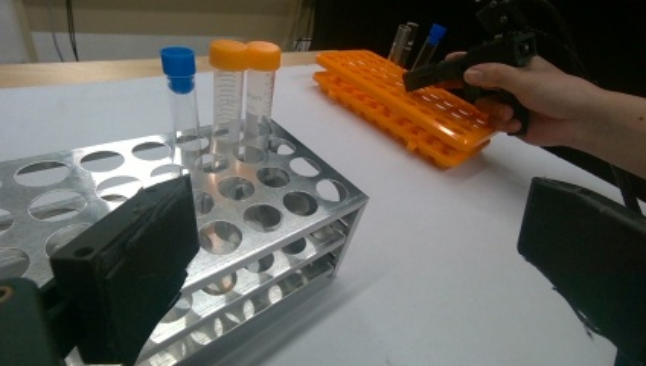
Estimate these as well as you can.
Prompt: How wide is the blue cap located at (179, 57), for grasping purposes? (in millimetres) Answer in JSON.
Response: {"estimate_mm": 14}

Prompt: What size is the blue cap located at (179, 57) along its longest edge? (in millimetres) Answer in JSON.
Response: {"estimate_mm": 21}

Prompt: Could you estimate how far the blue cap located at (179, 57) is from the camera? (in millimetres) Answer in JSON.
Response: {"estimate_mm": 156}

